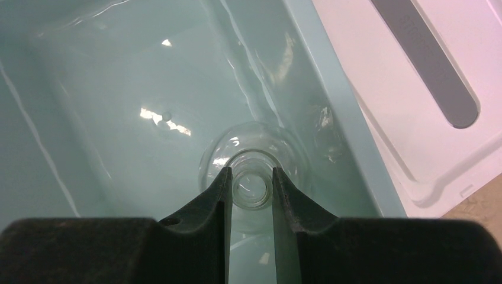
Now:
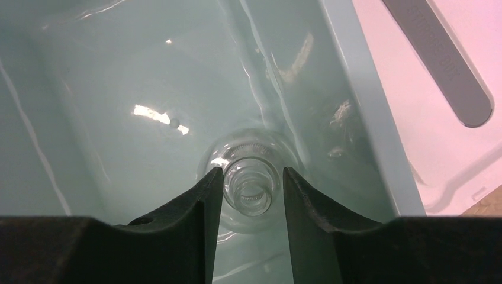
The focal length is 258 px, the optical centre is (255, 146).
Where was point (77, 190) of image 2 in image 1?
[80, 184]
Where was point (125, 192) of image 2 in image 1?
[127, 186]
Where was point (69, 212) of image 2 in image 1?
[71, 206]
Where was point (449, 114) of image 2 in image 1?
[438, 115]
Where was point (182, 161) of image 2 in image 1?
[183, 157]
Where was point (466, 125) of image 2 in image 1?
[454, 126]
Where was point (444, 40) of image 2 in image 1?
[433, 45]
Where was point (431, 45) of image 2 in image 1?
[421, 50]
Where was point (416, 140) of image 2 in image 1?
[407, 139]
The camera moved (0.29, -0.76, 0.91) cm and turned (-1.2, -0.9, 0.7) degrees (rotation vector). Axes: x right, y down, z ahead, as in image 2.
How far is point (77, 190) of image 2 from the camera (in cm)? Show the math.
Same point in image 1: (80, 184)
Lens distortion: small
Corrected for the turn = (80, 184) rotated by (1.2, 0.9, -0.7) degrees = (87, 180)
Parallax in x = 87 - 77 = 10 px
Pixels from centre = 87 - 255 = -168 px
Depth = (focal length * move right - pixels from centre * move ahead) / parallax = (258 * 0.29 - (-168) * 0.91) / 10 = (74.82 - (-152.88)) / 10 = 227.7 / 10 = 22.8 cm
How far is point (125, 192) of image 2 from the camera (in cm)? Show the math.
Same point in image 1: (127, 186)
Lens distortion: small
Corrected for the turn = (127, 186) rotated by (1.2, 0.9, -0.7) degrees = (133, 182)
Parallax in y = 182 - 192 = -10 px
Pixels from centre = 182 - 146 = 36 px
Depth = (focal length * move down - pixels from centre * move ahead) / parallax = (258 * (-0.76) - 36 * 0.91) / (-10) = (-196.08 - 32.76) / (-10) = -228.84 / (-10) = 22.9 cm
